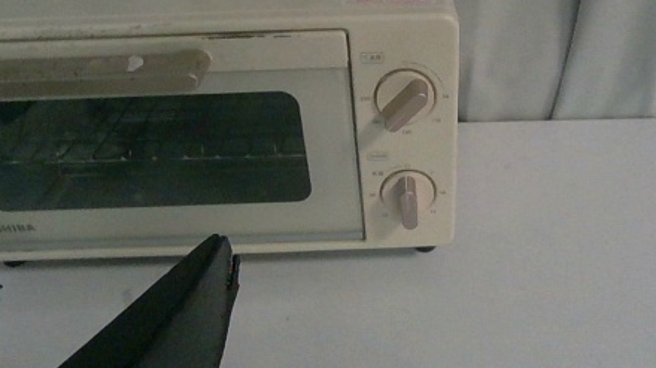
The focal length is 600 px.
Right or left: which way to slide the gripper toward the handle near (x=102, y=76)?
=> Left, that's it.
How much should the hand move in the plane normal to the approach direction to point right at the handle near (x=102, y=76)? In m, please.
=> Move 0.165 m to the left and 0.072 m down.
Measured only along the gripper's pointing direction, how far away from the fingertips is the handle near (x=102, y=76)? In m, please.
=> 0.201 m ahead.
